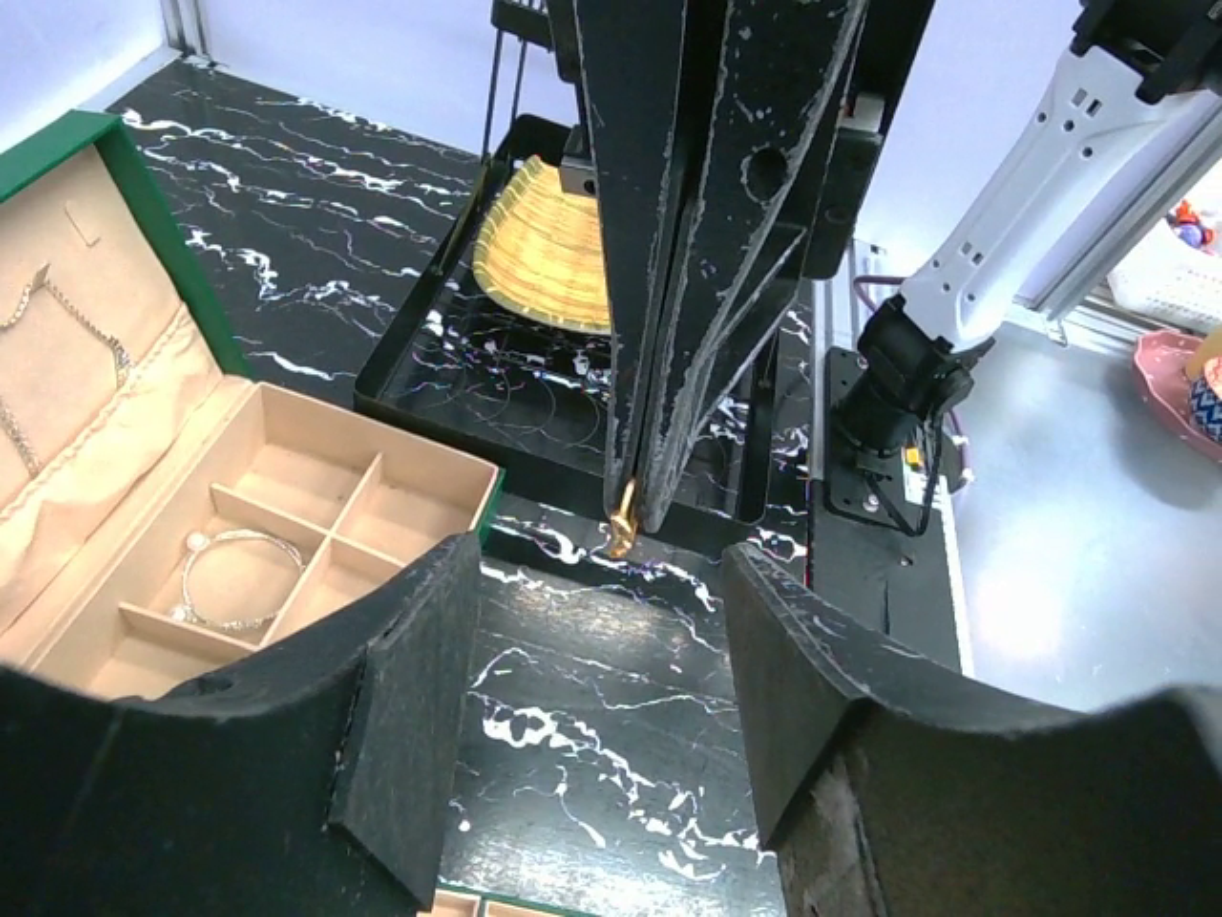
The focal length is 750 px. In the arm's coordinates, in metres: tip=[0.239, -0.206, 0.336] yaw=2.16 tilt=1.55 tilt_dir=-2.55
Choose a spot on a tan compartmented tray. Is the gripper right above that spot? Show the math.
Tan compartmented tray: pixel (298, 469)
Going straight down, the gripper lands at: (474, 875)
Offset right in the picture: about -0.150 m
Offset up in the picture: about 0.238 m
Picture right, in the arm's axes = (cos(yaw), sin(yaw)) = (cos(2.16), sin(2.16)) = (-0.556, 0.831)
Picture up, in the arm's axes = (-sin(yaw), cos(yaw)) = (-0.831, -0.556)
Move = offset right * picture right + offset up * picture up = -0.150 * (-0.556, 0.831) + 0.238 * (-0.831, -0.556) = (-0.114, -0.257) m
Goal = tip + move = (0.239, -0.206) + (-0.114, -0.257) = (0.125, -0.463) m
Length of the move = sqrt((-0.114)^2 + (-0.257)^2) = 0.281 m
Lined up (within 0.02 m)? 0.281 >= 0.02, so no
